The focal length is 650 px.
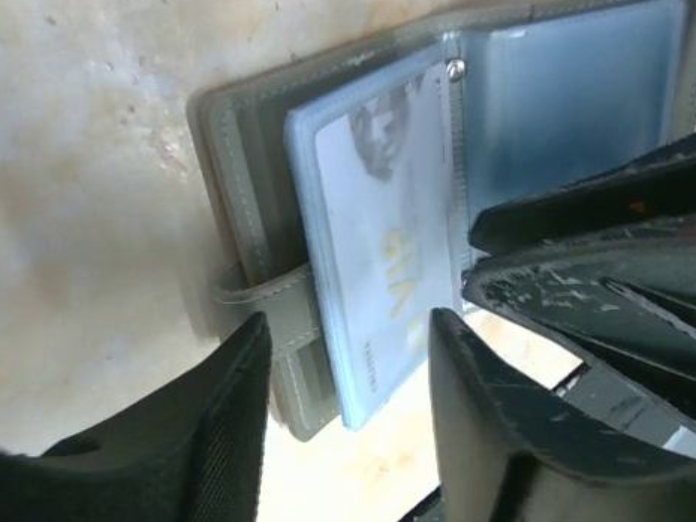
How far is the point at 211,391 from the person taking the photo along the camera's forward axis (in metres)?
0.096

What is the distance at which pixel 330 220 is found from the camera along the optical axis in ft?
0.498

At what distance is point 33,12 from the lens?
0.115 metres

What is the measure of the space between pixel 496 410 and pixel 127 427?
0.049m

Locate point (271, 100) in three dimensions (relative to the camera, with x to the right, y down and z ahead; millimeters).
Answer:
(-17, -37, 147)

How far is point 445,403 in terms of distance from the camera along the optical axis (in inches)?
4.47

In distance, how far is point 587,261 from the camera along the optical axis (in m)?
0.150

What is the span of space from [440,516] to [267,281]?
157 millimetres

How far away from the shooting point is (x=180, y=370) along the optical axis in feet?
0.531

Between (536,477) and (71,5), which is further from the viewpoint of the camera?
(71,5)

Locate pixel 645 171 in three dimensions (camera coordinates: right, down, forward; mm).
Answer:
(78, -23, 166)

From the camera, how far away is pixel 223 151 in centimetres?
14.4

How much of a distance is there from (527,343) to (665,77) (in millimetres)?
123

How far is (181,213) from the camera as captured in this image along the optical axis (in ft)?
0.486

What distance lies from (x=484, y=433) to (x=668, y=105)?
151 mm

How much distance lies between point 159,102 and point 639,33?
0.130 meters

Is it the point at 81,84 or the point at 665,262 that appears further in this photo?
the point at 665,262

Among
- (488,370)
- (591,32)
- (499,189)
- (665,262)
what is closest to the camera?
(488,370)

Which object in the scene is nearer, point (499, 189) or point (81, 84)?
point (81, 84)

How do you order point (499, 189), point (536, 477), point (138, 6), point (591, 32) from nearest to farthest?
point (536, 477), point (138, 6), point (591, 32), point (499, 189)

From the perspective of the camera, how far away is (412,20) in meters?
0.172

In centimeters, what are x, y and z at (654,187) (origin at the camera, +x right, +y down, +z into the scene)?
(8.0, -1.9, 16.7)

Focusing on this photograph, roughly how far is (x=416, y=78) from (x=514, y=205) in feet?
0.156
